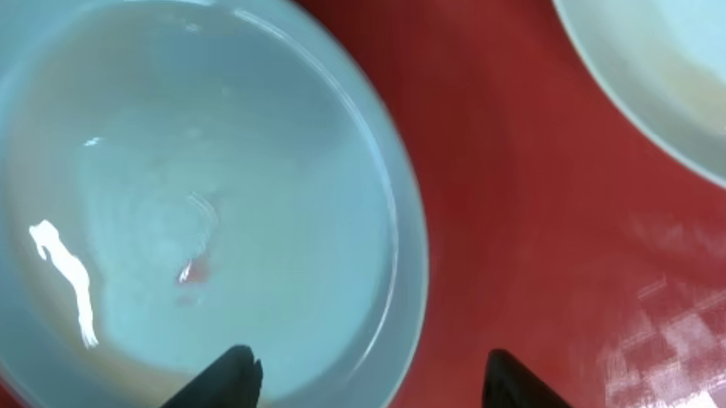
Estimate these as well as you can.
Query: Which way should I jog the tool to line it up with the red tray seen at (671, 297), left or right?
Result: right
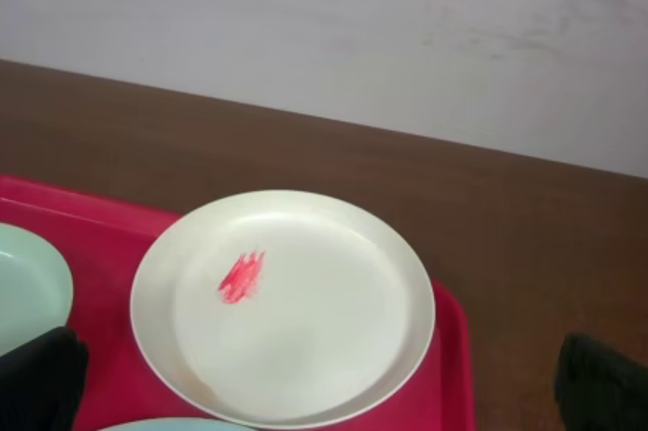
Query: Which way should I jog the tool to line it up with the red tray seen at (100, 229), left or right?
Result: left
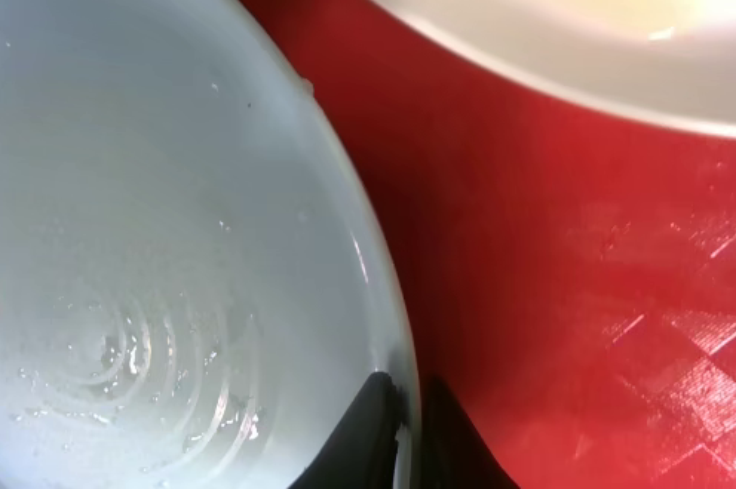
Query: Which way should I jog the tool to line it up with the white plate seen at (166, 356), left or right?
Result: left
